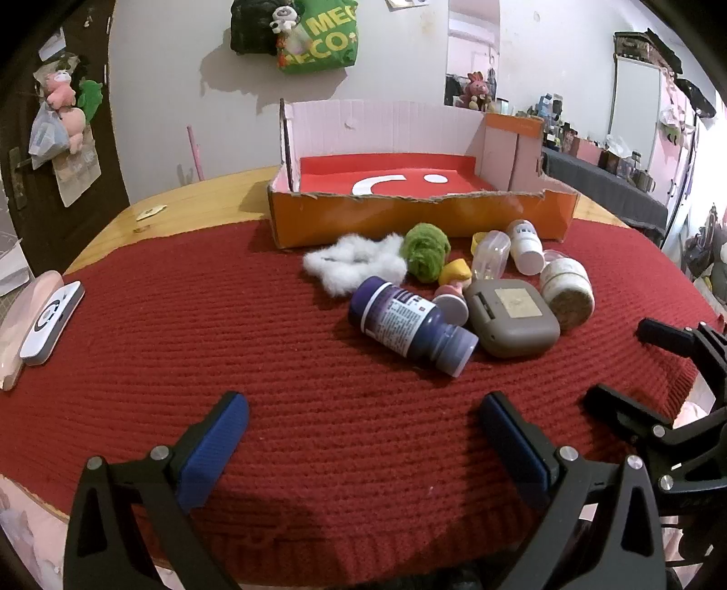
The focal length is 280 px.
the surface at (395, 542) range from camera = 2.8 inches
the cloth seen at (227, 317) camera depth = 5.9 inches
line length the cloth seen at (227, 317) to the box seen at (409, 217) = 5.3 inches
extra camera distance the surface at (242, 241) compared to the surface at (240, 437) = 4.7 inches
the box seen at (409, 217) camera range = 7.2 inches
the surface at (495, 343) z distance from camera = 4.7 inches
